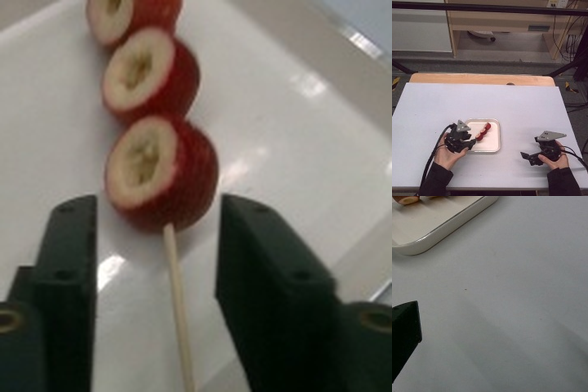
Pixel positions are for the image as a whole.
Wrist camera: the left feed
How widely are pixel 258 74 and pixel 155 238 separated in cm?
7.3

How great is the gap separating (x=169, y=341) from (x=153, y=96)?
2.66 inches

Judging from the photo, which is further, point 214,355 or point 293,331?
point 214,355

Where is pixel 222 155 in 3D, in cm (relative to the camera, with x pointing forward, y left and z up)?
(16.9, -0.8, 1.3)

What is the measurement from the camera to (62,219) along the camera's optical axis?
91 millimetres

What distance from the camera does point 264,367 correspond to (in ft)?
0.255

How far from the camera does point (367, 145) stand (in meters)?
0.183

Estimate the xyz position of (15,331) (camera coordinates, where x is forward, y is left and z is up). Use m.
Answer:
(0.064, 0.023, -0.018)

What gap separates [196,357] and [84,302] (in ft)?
0.243

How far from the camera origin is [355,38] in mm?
181

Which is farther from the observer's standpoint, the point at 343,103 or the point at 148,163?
the point at 343,103

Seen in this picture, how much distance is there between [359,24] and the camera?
0.698ft

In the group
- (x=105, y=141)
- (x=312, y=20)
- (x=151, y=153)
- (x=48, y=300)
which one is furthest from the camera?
(x=312, y=20)

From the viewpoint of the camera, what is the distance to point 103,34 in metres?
0.166

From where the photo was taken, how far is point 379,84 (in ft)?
0.595

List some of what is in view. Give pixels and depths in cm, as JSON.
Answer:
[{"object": "skewer", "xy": [184, 341], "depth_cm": 13.5}]

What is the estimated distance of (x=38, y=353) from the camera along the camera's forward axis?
6.1 cm

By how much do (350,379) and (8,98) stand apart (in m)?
0.135
